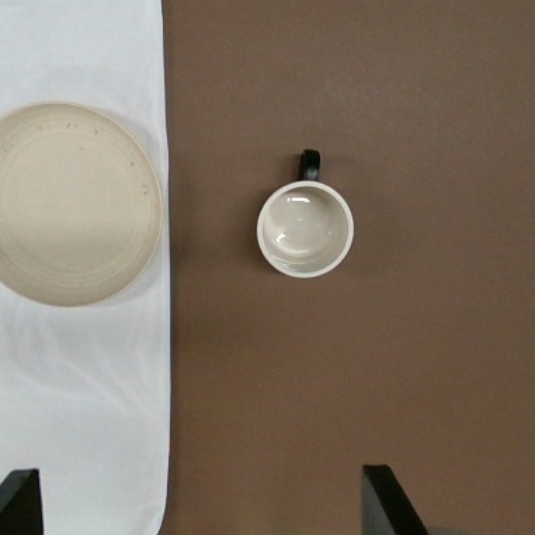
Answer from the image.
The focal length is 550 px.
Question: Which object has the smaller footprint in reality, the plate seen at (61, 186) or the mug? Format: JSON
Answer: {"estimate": "mug"}

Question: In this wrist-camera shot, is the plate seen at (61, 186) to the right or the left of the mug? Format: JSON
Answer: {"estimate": "left"}

